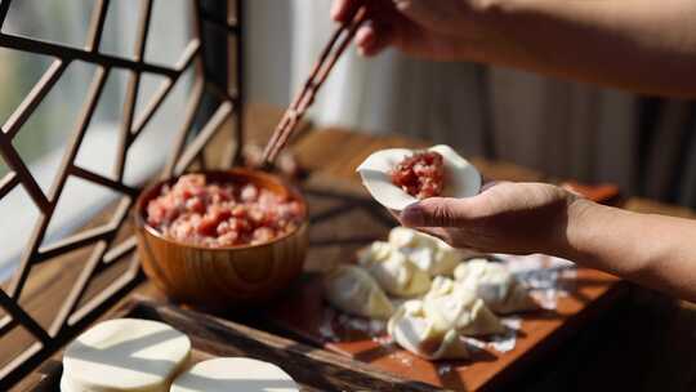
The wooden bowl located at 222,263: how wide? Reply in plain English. 119 millimeters wide.
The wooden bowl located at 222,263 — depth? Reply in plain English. Close to 955 millimeters.
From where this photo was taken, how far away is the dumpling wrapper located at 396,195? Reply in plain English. That's 894 millimeters.
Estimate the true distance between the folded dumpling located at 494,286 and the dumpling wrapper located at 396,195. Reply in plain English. Close to 147 millimeters.
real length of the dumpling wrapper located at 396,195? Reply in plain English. I make the dumpling wrapper located at 396,195 about 81 millimeters.
